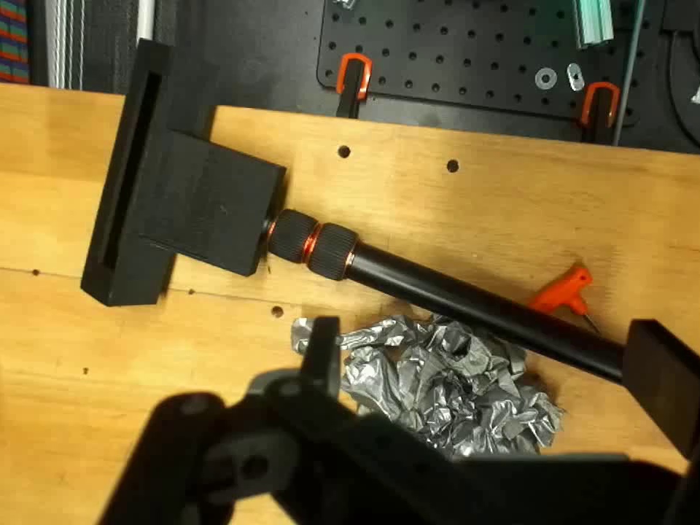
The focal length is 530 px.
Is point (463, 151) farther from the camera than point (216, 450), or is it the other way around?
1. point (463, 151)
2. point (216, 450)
1. point (463, 151)

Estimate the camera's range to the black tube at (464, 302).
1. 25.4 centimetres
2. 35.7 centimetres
2. 35.7 centimetres

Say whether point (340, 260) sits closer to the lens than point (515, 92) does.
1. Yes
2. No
1. Yes

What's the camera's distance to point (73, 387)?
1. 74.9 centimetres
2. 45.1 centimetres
2. 45.1 centimetres

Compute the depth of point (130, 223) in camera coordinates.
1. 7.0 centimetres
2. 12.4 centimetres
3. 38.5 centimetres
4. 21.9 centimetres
3. 38.5 centimetres

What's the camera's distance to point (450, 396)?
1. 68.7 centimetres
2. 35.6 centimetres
2. 35.6 centimetres

